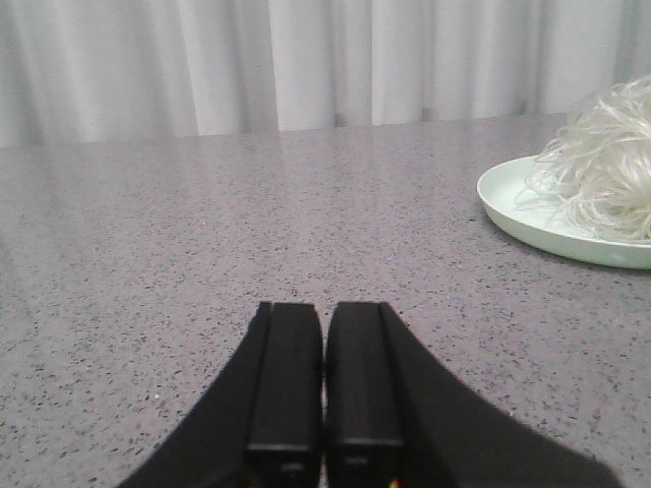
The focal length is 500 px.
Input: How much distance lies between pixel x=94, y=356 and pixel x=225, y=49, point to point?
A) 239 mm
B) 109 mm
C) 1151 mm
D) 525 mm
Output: D
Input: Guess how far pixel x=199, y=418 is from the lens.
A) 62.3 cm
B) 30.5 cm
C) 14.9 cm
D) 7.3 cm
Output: D
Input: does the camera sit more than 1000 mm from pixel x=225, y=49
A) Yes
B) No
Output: B
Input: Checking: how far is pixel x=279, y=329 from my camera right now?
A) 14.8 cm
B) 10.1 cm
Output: B
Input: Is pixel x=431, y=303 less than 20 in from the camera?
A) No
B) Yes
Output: B
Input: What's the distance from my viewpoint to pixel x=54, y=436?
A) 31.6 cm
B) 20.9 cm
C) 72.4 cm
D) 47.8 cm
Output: B
